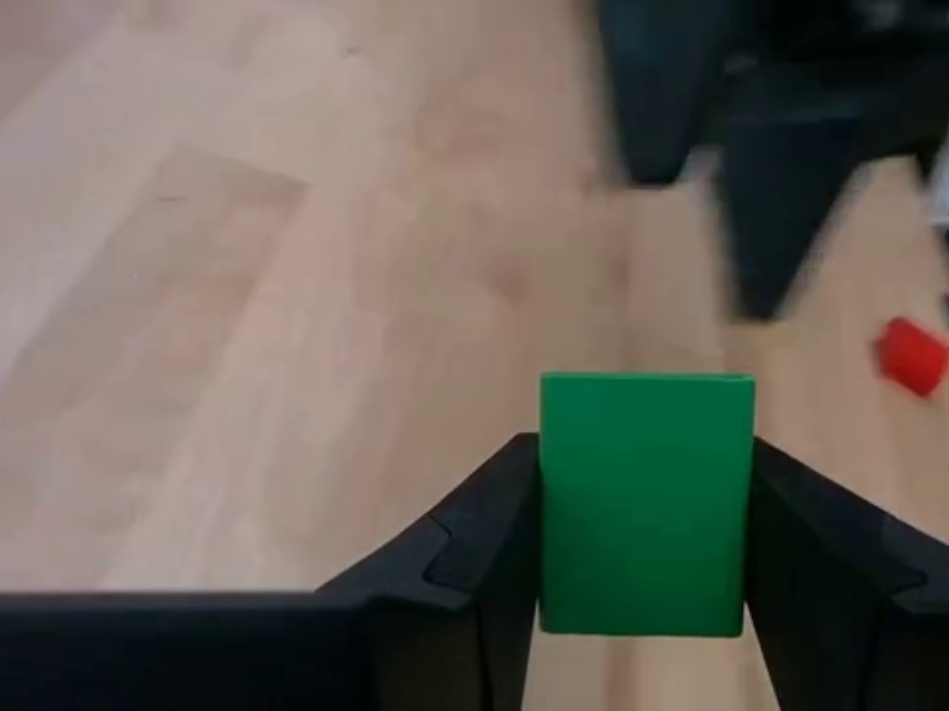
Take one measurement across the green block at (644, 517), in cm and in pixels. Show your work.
Actual span ≈ 3.8 cm
Edge pixels: (643, 634), (647, 374)
Span in the image = √((647 - 643)² + (634 - 374)²) = 260 px
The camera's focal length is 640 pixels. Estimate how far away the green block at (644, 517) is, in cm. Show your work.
Distance = focal length · actual span / span in the image = 640 · 3.8 / 260 = 9.4 cm
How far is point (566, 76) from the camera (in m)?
0.365
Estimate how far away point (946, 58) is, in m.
0.152
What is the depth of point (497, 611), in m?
0.071
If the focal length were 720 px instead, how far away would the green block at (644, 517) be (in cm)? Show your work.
Distance = focal length · actual span / span in the image = 720 · 3.8 / 260 = 10.5 cm
